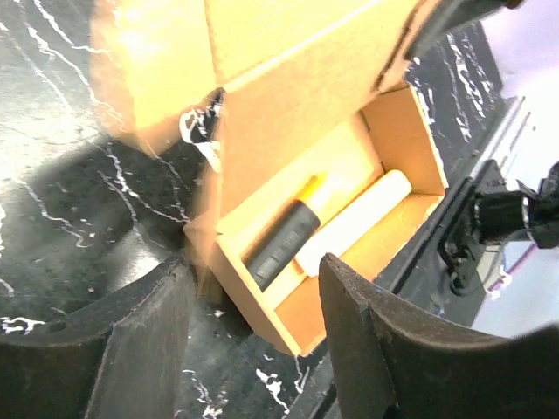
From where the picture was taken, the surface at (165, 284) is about 10.4cm away.
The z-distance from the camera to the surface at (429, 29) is 21.1cm.
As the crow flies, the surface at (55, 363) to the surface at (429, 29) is 23.1cm.
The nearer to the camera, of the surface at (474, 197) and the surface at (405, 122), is the surface at (405, 122).
